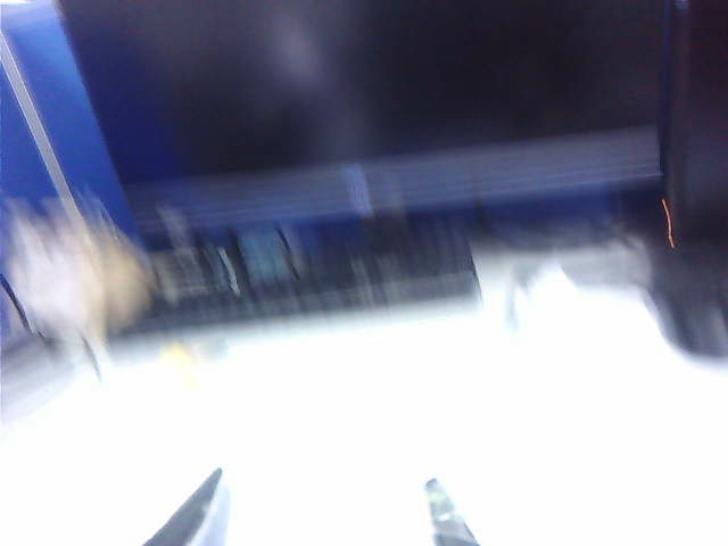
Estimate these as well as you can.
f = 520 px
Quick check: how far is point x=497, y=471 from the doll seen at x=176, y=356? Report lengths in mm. ~358 millimetres
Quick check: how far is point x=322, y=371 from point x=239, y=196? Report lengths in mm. ~272 millimetres
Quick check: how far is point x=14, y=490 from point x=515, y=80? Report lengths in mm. ~591 millimetres
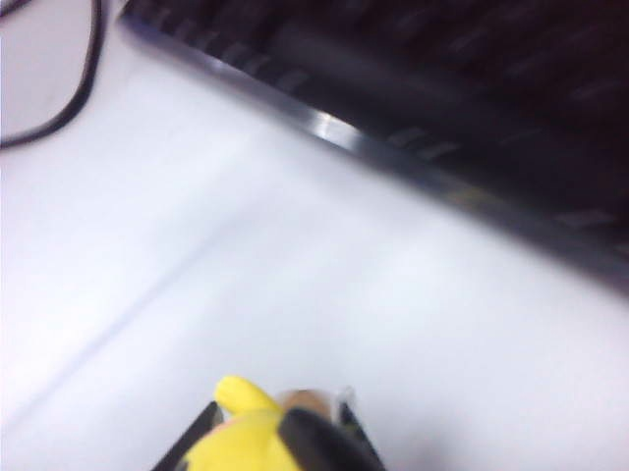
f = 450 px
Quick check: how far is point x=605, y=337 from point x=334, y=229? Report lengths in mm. ~88 millimetres
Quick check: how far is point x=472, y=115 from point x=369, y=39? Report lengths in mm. ~42 millimetres
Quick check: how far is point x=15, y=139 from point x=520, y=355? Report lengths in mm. ~200 millimetres
